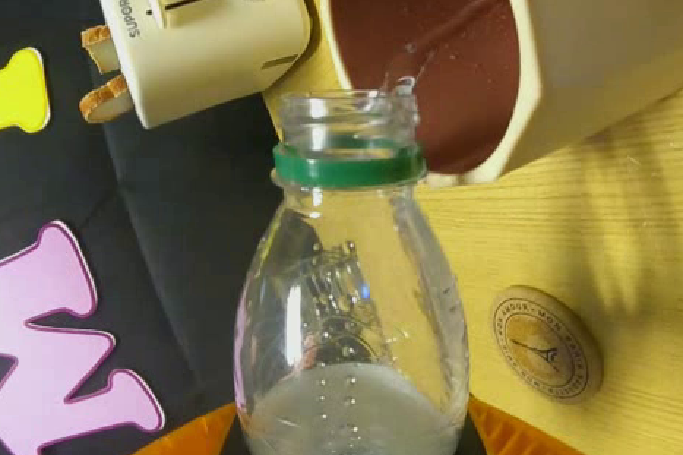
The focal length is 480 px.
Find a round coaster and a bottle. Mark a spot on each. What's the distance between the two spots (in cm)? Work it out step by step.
Round coaster: at (544, 341), depth ≈ 27.6 cm
Bottle: at (350, 315), depth ≈ 9.2 cm
Gap in the image plane ≈ 13.8 cm
Depth gap = 27.6 - 9.2 = 18.4 cm
Distance = √(gap in the image plane² + depth gap²) = √(13.8² + 18.4²) = 23.0 cm
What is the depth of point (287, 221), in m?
0.096
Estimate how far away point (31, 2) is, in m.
0.612
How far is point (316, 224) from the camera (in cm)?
9.2
